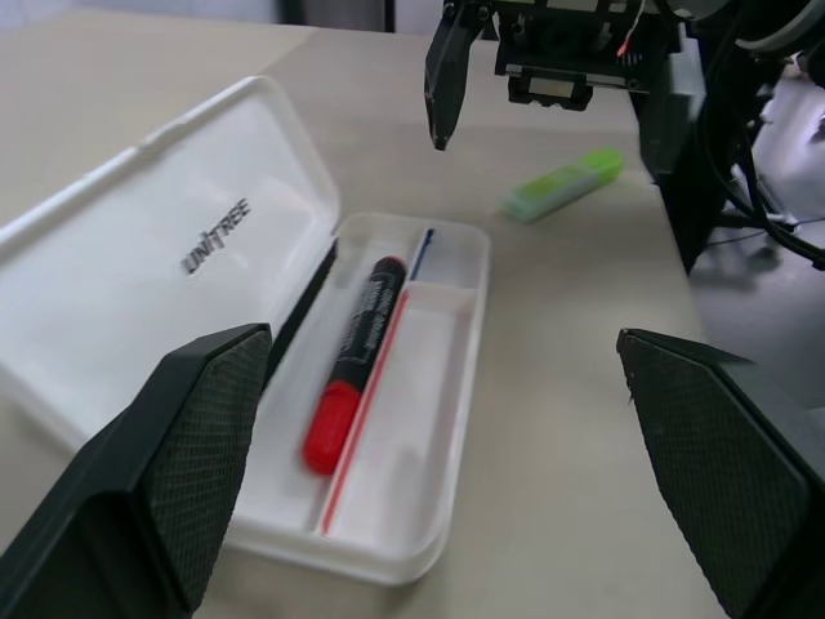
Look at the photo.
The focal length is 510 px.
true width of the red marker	2cm.
